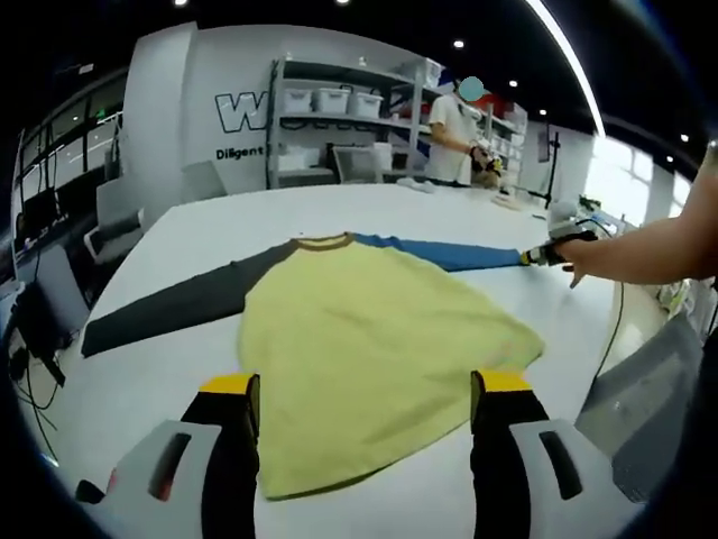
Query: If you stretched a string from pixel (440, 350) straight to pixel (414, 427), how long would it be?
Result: Approximately 101 mm.
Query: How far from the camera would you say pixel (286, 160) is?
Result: I'd say 1865 mm.
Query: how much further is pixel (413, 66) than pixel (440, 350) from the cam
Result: Estimated 1818 mm.
